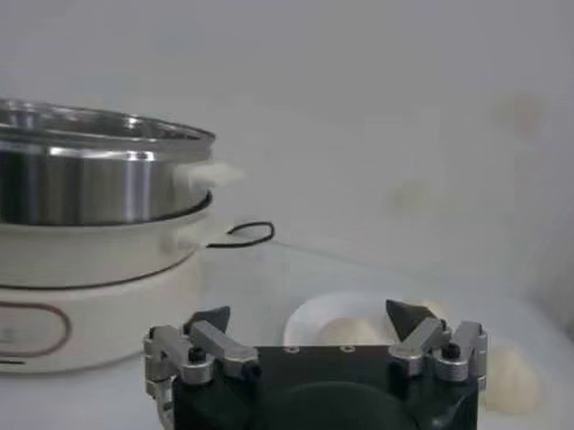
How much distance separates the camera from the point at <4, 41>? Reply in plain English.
From the viewpoint of this photo, the point at <4, 41> is 801mm away.
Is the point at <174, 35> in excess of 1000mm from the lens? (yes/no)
no
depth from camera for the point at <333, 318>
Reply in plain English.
The point at <333, 318> is at a depth of 520mm.
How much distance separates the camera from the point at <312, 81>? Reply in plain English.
From the viewpoint of this photo, the point at <312, 81> is 696mm away.
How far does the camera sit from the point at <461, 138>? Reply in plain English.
In camera coordinates, the point at <461, 138> has a depth of 659mm.
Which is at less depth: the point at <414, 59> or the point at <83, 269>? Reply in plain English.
Between the point at <414, 59> and the point at <83, 269>, the one that comes first in depth is the point at <83, 269>.
